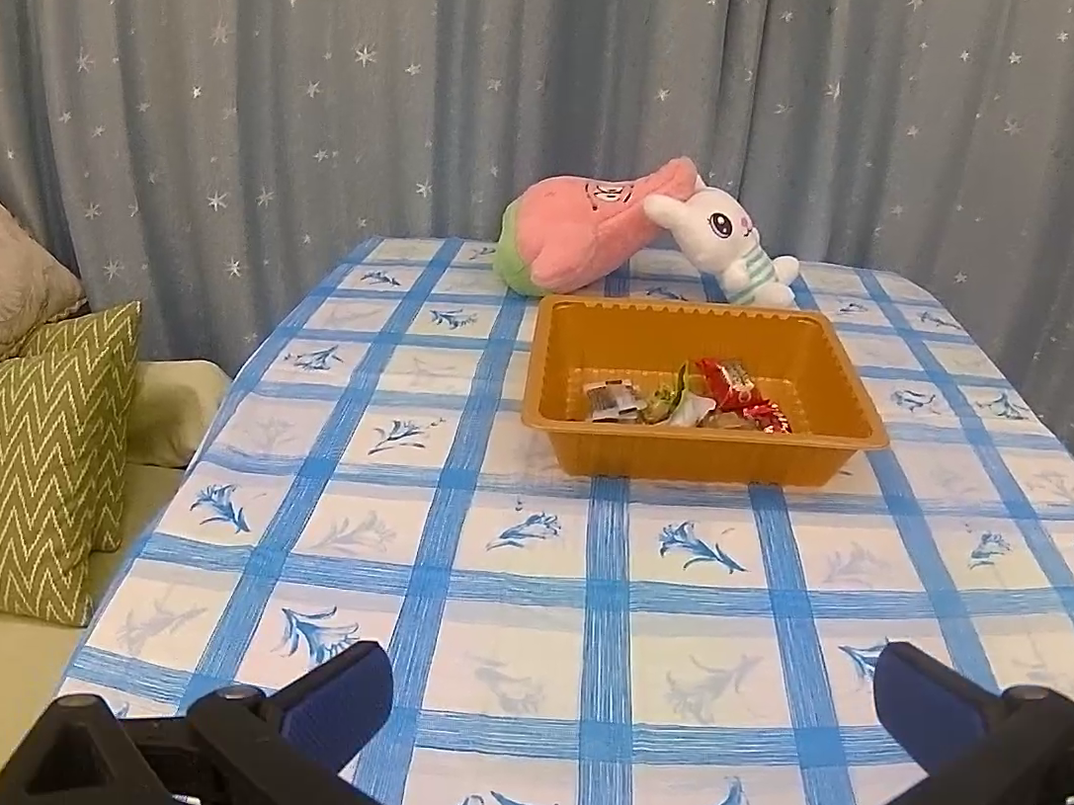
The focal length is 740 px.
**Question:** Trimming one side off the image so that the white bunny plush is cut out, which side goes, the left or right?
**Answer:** right

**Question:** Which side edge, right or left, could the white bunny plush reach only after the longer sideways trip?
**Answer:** left

